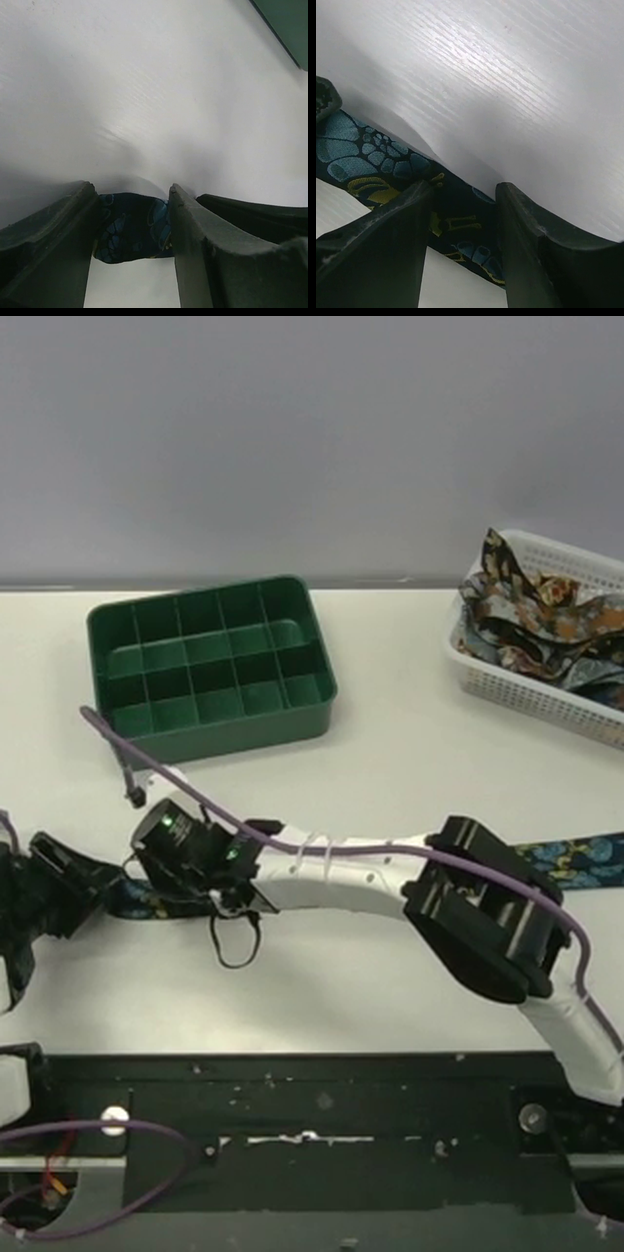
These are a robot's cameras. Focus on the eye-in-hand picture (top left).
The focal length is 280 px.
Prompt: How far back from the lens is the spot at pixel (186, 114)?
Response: roughly 20.5 centimeters

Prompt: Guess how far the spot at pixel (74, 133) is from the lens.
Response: roughly 13.6 centimeters

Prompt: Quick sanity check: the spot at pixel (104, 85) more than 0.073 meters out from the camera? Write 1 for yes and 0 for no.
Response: 1

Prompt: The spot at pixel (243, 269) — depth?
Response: roughly 4.7 centimeters

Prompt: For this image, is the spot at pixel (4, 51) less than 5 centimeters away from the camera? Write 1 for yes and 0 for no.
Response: 0

